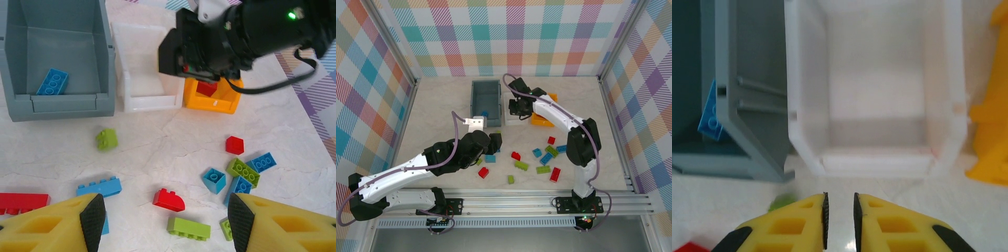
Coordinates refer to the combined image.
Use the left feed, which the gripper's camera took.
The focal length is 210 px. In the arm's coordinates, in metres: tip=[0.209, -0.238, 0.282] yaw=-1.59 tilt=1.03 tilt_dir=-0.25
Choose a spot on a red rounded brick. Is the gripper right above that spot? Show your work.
Red rounded brick: pixel (169, 200)
Where the gripper would land: (102, 235)
Gap right in the image ≈ 0.095 m
Gap up in the image ≈ 0.051 m
Image right, in the arm's axes = (cos(yaw), sin(yaw)) = (cos(-1.59), sin(-1.59)) = (-0.019, -1.000)
Image up, in the arm's axes = (-sin(yaw), cos(yaw)) = (1.000, -0.019)
Move = gap right × image right + gap up × image up = 0.095 × (-0.019, -1.000) + 0.051 × (1.000, -0.019) = (0.049, -0.096) m
New position = tip + move = (0.209, -0.238) + (0.049, -0.096) = (0.258, -0.334) m
Distance to move = √(0.049² + (-0.096)²) = 0.108 m
Lined up (within 0.02 m)? 0.108 ≥ 0.02, so no
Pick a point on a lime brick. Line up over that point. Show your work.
Lime brick: pixel (189, 228)
Where the gripper would land: (102, 235)
Gap right in the image ≈ 0.128 m
Gap up in the image ≈ 0.009 m
Image right, in the arm's axes = (cos(yaw), sin(yaw)) = (cos(-1.59), sin(-1.59)) = (-0.019, -1.000)
Image up, in the arm's axes = (-sin(yaw), cos(yaw)) = (1.000, -0.019)
Move = gap right × image right + gap up × image up = 0.128 × (-0.019, -1.000) + 0.009 × (1.000, -0.019) = (0.007, -0.128) m
New position = tip + move = (0.209, -0.238) + (0.007, -0.128) = (0.216, -0.366) m
Distance to move = √(0.007² + (-0.128)²) = 0.128 m
Lined up before the move (within 0.02 m)? 0.128 ≥ 0.02, so no
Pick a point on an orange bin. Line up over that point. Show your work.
Orange bin: pixel (210, 102)
Where the gripper would land: (102, 235)
Gap right in the image ≈ 0.185 m
Gap up in the image ≈ 0.257 m
Image right, in the arm's axes = (cos(yaw), sin(yaw)) = (cos(-1.59), sin(-1.59)) = (-0.019, -1.000)
Image up, in the arm's axes = (-sin(yaw), cos(yaw)) = (1.000, -0.019)
Move = gap right × image right + gap up × image up = 0.185 × (-0.019, -1.000) + 0.257 × (1.000, -0.019) = (0.253, -0.190) m
New position = tip + move = (0.209, -0.238) + (0.253, -0.190) = (0.462, -0.428) m
Distance to move = √(0.253² + (-0.190)²) = 0.316 m
Lined up before the move (within 0.02 m)? 0.316 ≥ 0.02, so no
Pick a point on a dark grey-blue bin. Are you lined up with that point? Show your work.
Dark grey-blue bin: pixel (57, 105)
Where the gripper would land: (102, 235)
Gap right in the image ≈ -0.099 m
Gap up in the image ≈ 0.175 m
Image right, in the arm's axes = (cos(yaw), sin(yaw)) = (cos(-1.59), sin(-1.59)) = (-0.019, -1.000)
Image up, in the arm's axes = (-sin(yaw), cos(yaw)) = (1.000, -0.019)
Move = gap right × image right + gap up × image up = -0.099 × (-0.019, -1.000) + 0.175 × (1.000, -0.019) = (0.177, 0.096) m
New position = tip + move = (0.209, -0.238) + (0.177, 0.096) = (0.386, -0.142) m
Distance to move = √(0.177² + 0.096²) = 0.201 m
Lined up (within 0.02 m)? 0.201 ≥ 0.02, so no
